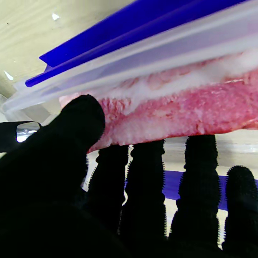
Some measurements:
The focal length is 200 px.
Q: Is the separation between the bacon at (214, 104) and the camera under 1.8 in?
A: No.
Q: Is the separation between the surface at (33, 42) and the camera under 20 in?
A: Yes.
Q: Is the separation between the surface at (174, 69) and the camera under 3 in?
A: No.
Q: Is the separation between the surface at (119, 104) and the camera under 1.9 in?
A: No.
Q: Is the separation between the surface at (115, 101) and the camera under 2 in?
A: No.
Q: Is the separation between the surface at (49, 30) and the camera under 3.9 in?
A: No.
